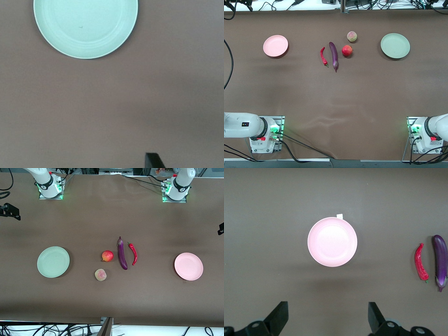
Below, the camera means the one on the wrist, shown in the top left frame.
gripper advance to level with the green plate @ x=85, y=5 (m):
0.422
